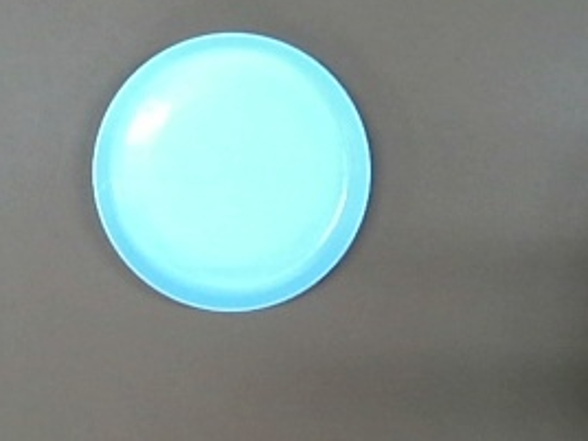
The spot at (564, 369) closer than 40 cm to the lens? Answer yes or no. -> no
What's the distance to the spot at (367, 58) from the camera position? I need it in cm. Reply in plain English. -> From where the picture was taken, the spot at (367, 58) is about 58.8 cm away.
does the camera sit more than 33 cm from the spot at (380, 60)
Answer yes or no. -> yes
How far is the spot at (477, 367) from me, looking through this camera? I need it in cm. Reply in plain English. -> The image puts the spot at (477, 367) at a depth of 60.7 cm.
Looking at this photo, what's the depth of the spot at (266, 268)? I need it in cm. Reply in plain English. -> The image puts the spot at (266, 268) at a depth of 58.7 cm.
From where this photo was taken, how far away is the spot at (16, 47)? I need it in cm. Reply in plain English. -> The z-distance from the camera to the spot at (16, 47) is 57.1 cm.
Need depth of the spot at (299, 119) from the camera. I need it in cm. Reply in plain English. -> From the viewpoint of this photo, the spot at (299, 119) is 58.2 cm away.
